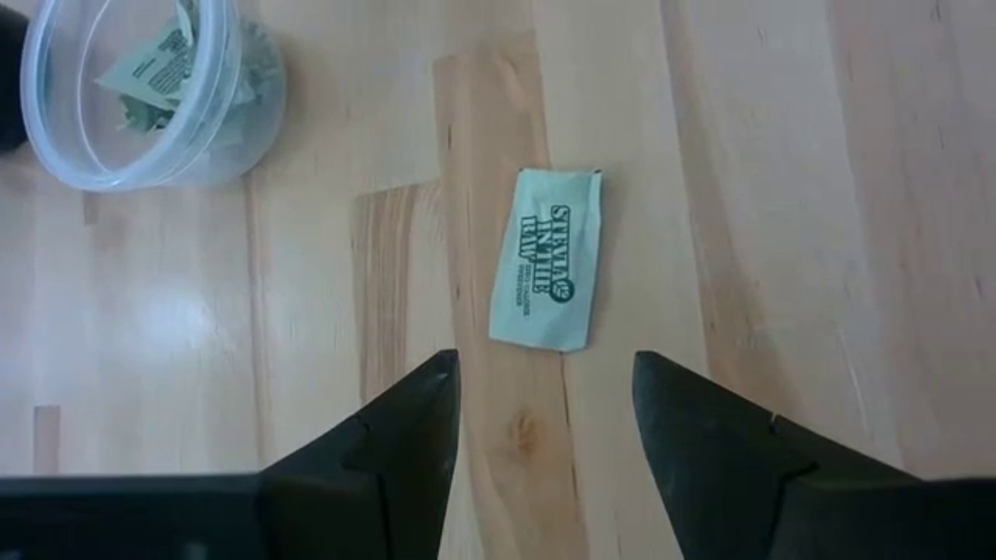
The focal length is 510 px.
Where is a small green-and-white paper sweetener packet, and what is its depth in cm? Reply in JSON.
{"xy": [548, 263], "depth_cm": 17.4}
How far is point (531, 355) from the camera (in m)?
0.177
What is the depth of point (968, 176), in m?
0.136
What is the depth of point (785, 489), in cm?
5.8
